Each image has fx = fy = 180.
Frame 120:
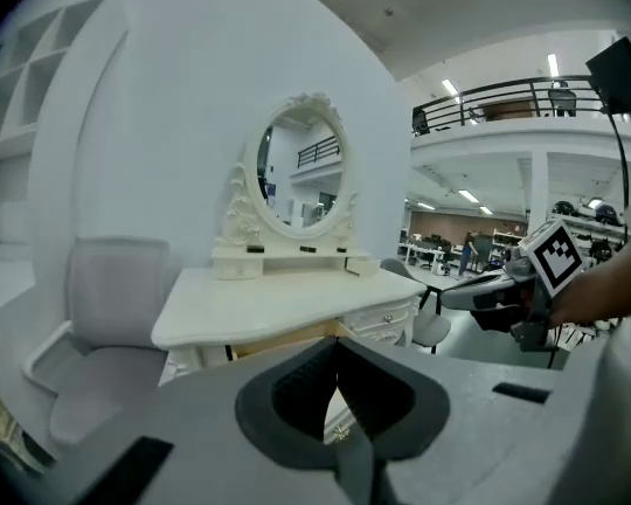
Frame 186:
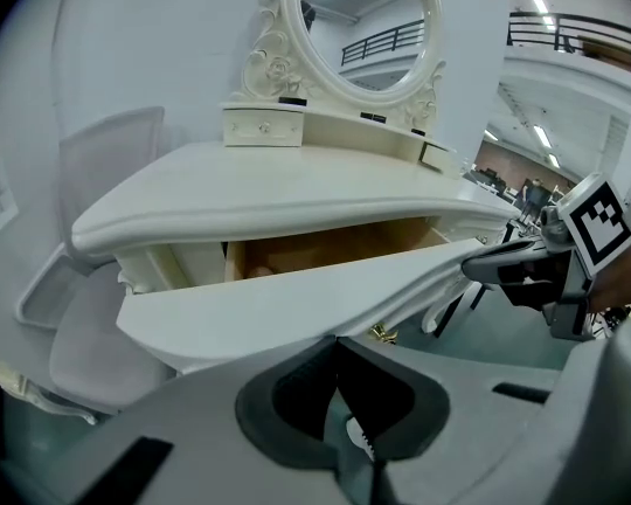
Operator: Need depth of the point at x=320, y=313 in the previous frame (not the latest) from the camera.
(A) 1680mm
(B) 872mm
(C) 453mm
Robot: (C) 453mm
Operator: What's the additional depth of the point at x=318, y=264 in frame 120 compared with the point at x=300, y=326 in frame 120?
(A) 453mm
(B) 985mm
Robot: (A) 453mm
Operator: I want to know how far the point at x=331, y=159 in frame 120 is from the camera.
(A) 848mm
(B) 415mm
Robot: (A) 848mm
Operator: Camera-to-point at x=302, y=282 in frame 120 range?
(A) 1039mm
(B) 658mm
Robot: (B) 658mm
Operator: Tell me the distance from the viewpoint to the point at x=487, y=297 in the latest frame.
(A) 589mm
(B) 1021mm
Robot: (B) 1021mm
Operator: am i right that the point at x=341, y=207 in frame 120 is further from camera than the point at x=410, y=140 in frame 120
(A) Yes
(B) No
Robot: (B) No
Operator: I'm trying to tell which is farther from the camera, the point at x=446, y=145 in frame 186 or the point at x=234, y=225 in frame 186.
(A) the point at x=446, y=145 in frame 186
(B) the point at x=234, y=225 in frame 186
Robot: (A) the point at x=446, y=145 in frame 186
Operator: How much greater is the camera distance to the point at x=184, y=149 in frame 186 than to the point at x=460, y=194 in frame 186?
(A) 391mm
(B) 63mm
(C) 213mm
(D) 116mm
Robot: (B) 63mm
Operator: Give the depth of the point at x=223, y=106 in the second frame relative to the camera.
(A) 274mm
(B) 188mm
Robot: (A) 274mm
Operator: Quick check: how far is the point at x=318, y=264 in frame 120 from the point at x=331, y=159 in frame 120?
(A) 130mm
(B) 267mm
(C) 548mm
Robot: (C) 548mm
